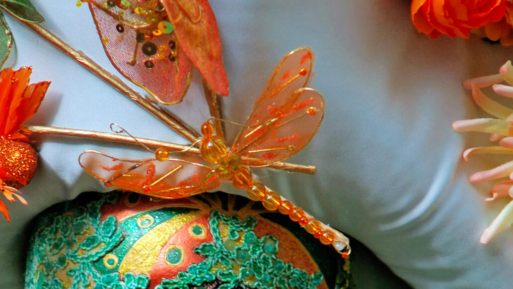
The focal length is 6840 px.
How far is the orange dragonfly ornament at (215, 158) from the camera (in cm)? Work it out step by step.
Edge pixels: (79, 156), (348, 255)
True size: about 15.8 cm
Size in the image = sqrt((348 - 79)^2 + (255 - 156)^2) = 287 px
Depth = focal length * true size / size in the image = 6840 * 15.8 / 287 = 376.6 cm
